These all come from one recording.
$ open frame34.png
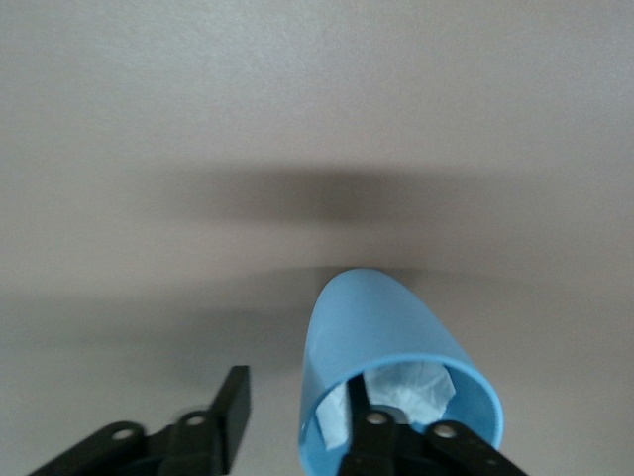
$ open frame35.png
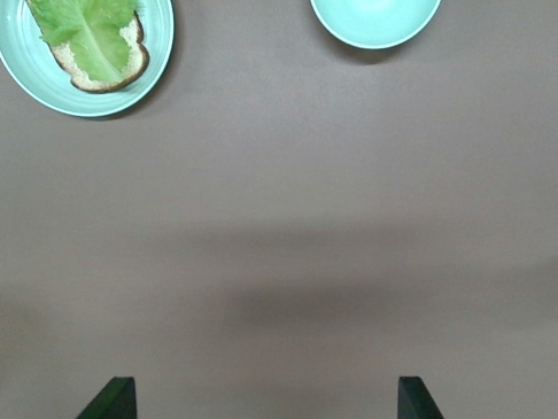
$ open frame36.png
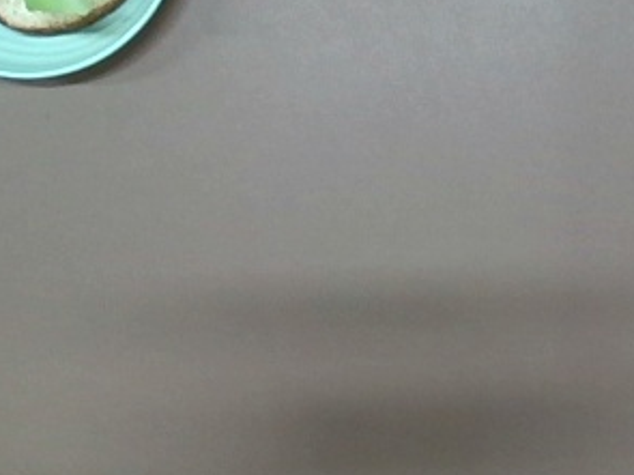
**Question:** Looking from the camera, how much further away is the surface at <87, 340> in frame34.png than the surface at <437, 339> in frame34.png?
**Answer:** approximately 9.2 cm

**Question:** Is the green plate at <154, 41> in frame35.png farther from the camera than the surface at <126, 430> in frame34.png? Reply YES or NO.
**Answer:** YES

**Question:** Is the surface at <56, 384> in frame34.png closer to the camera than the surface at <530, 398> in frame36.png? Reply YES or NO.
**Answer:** YES

